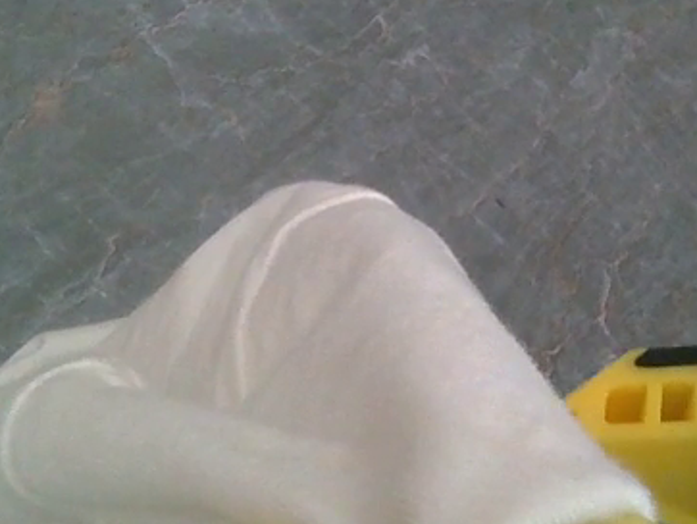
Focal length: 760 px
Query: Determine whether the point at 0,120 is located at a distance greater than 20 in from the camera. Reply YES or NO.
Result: NO
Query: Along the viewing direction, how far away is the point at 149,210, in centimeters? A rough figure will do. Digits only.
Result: 35
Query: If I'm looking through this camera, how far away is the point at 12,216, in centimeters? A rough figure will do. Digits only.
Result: 33
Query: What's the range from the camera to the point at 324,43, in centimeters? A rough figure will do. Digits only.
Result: 42
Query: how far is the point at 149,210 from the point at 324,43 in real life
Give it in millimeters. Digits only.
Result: 145
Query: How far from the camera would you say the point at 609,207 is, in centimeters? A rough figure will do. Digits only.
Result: 46
